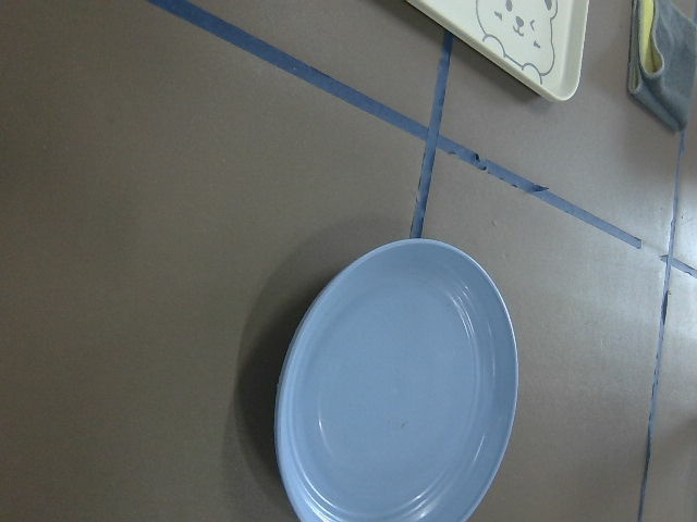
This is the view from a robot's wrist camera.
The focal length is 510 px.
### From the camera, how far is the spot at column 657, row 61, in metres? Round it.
0.52 m

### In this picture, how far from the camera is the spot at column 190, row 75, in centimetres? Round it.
25 cm

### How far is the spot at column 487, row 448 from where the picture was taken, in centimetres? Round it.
37 cm

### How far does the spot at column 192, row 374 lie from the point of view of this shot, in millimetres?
258 mm

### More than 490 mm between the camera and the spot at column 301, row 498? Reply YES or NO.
NO

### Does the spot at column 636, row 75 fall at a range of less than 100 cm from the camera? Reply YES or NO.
YES

